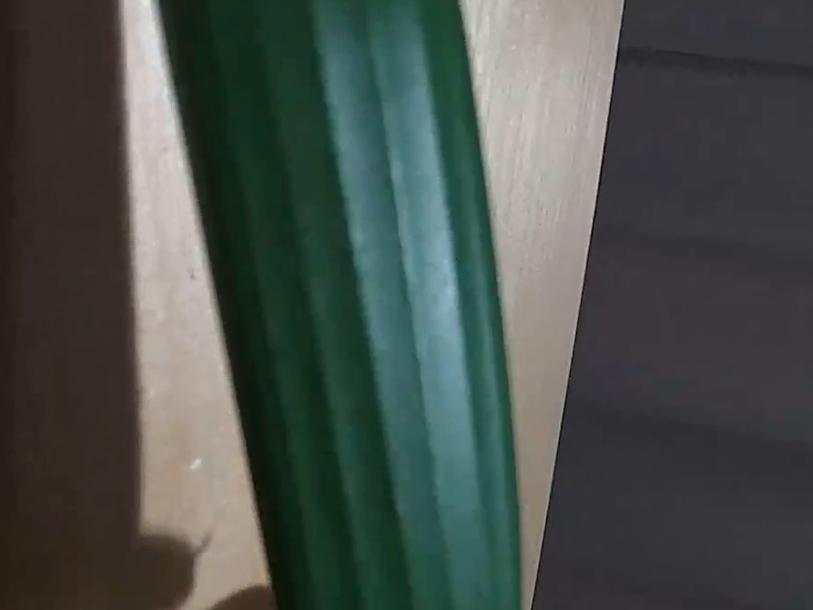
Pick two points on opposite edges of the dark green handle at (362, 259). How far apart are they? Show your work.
Physical span ≈ 2.5 cm
Endpoints: (216, 287), (490, 236)
Span in pixels = √((490 − 216)² + (287 − 236)²) = 279 px
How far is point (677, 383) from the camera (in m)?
1.03
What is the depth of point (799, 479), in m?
1.01
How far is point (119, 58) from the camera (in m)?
0.10
